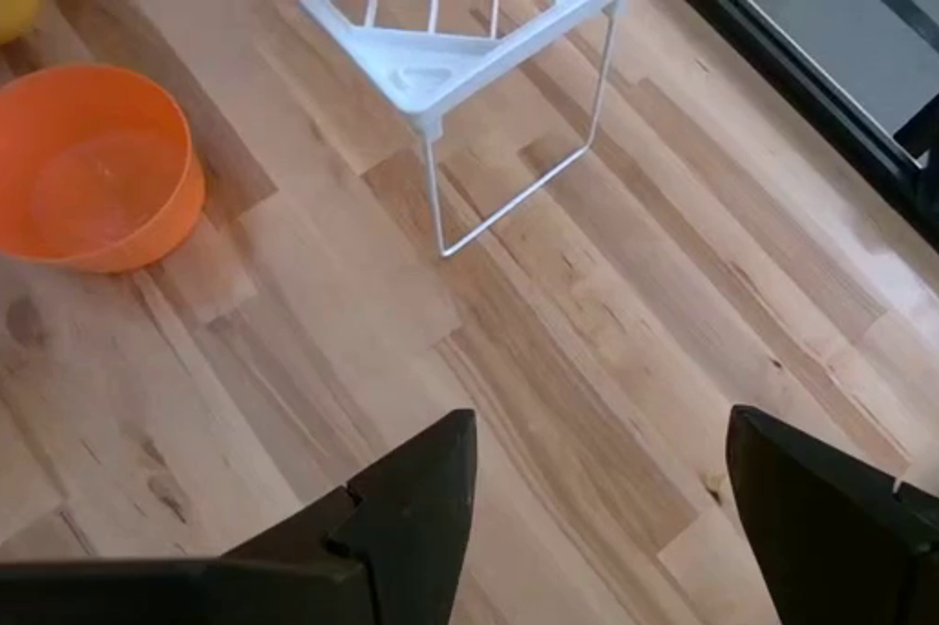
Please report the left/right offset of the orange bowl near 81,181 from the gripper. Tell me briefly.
Roughly 293 mm to the left.
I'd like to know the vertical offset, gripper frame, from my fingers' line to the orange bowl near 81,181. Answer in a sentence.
Shift 16 mm up to line up.
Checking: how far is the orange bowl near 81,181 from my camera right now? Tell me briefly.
Roughly 349 mm.
